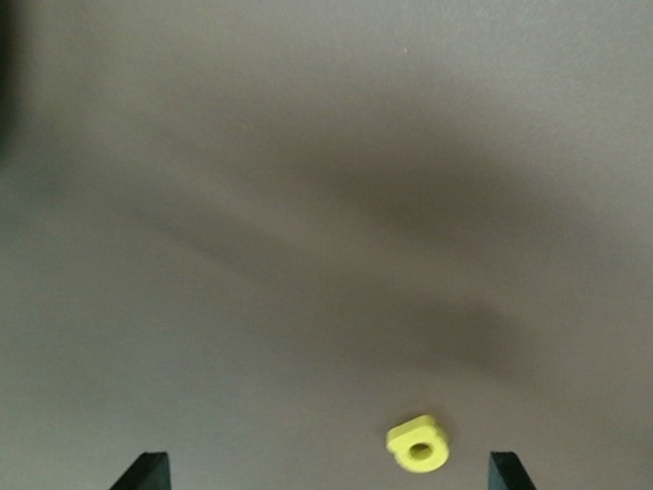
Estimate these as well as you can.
Q1. Which one is closer to the lens, point <112, 372> or point <305, 41>, in this image?
A1. The closer one is point <305, 41>.

Q2. Can you tell how far point <414, 45> is from the camera, in cm?
A2. Point <414, 45> sits about 18.8 centimetres away.

Q3. Give the depth of point <645, 191> relative to the camera. Use cm.
A3. Estimated at 19.3 centimetres.

Q4. Depth check: which is nearer the camera, point <430, 85> or point <307, 429>?
A4. point <430, 85>

Q5. Would you say point <14, 468> sits under 50 centimetres away from the camera?
A5. yes

Q6. what's the real distance point <112, 372> to point <414, 45>
Use cm.
A6. roughly 20.1 centimetres

Q7. Compute the norm of the vector from point <14, 468> to point <430, 85>. Use cm.
A7. I'd say 29.1 centimetres.

